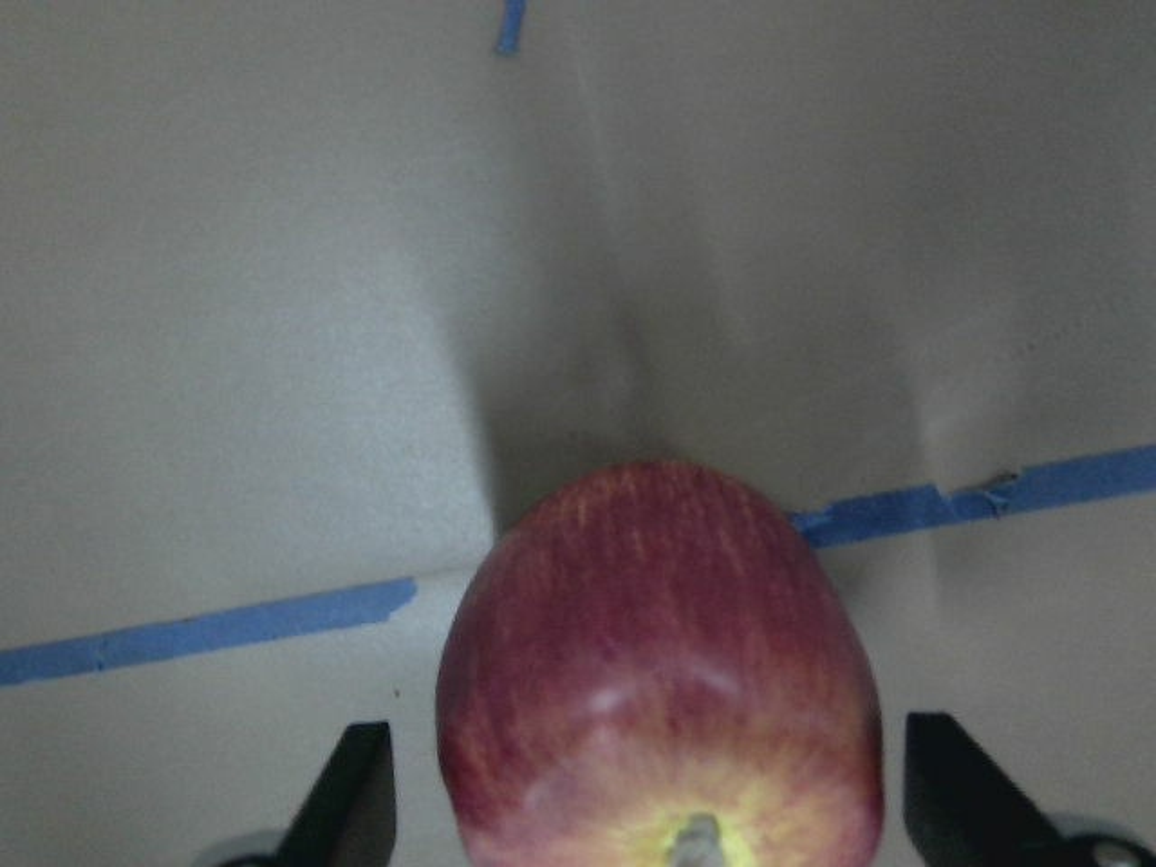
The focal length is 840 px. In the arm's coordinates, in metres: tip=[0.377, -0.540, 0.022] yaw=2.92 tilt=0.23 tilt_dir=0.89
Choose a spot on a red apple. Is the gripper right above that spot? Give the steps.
Red apple: pixel (656, 687)
Spot straight below the gripper: (647, 657)
Gap right in the image ~ 0.003 m
Gap up in the image ~ 0.037 m, ignoring height (the point only appears below the landing spot because of the viewpoint)
Image right, in the arm's axes = (cos(yaw), sin(yaw)) = (cos(2.92), sin(2.92)) = (-0.976, 0.220)
Image up, in the arm's axes = (-sin(yaw), cos(yaw)) = (-0.220, -0.976)
Move = gap right * image right + gap up * image up = 0.003 * (-0.976, 0.220) + 0.037 * (-0.220, -0.976) = (-0.011, -0.035) m
Target = tip + move = (0.377, -0.540) + (-0.011, -0.035) = (0.366, -0.575) m
Distance to move = sqrt((-0.011)**2 + (-0.035)**2) = 0.037 m
Lined up (within 0.02 m)? 0.037 >= 0.02, so no
